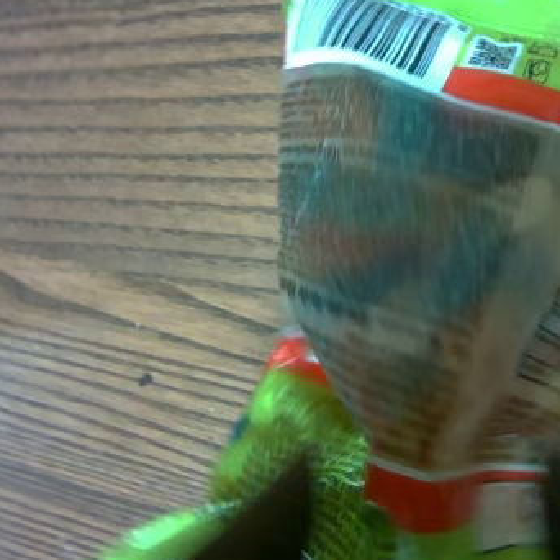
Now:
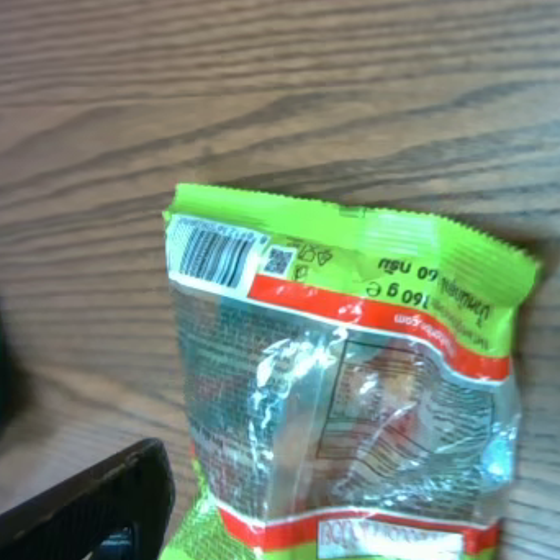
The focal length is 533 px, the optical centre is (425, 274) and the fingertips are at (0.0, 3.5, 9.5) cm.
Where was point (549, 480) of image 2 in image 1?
out of view
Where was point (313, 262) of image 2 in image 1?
[557, 59]
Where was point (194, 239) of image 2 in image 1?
[347, 6]
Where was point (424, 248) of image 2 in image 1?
out of view
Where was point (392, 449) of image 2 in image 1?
out of view
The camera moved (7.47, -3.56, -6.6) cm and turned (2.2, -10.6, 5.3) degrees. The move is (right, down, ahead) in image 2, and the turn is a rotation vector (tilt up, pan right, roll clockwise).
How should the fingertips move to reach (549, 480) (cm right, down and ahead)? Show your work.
In image 1: out of view, so can't triangulate
Depth by eye ≈ 16.8 cm
Right of the camera = (x - centre x) * depth / focal length = (549 - 425) * 16.8 / 533 = 3.9 cm
Down from the camera = (y - centre y) * depth / focal length = (480 - 274) * 16.8 / 533 = 6.5 cm
Offset = (right, down, depth) - fingertips = (3.9, 6.5, 16.8) - (0.0, 3.5, 9.5) = (3.9, 3.0, 7.3) cm
Between the fingers? no
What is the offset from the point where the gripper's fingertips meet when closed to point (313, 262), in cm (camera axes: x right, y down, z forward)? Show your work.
In image 1: (557, 59)
Lens distortion: small
With the camera's turn undone = (557, 59) rotated by (-2.2, 10.6, -5.3) degrees = (644, 54)
Parallax in x = 644 - 313 = 331 px
Pixels from centre = 644 - 425 = 219 px
Depth = (focal length * move right - pixels from centre * move ahead) / parallax = (533 * 7.47 - 219 * (-6.6)) / 331 = (3981.51 - (-1445.4)) / 331 = 5426.91 / 331 = 16.4 cm
Right of the camera = (x - centre x) * depth / focal length = (313 - 425) * 16.4 / 533 = -3.4 cm
Down from the camera = (y - centre y) * depth / focal length = (262 - 274) * 16.4 / 533 = -0.4 cm
Offset = (right, down, depth) - fingertips = (-3.4, -0.4, 16.4) - (0.0, 3.5, 9.5) = (-3.4, -3.9, 6.9) cm
Between the fingers? no
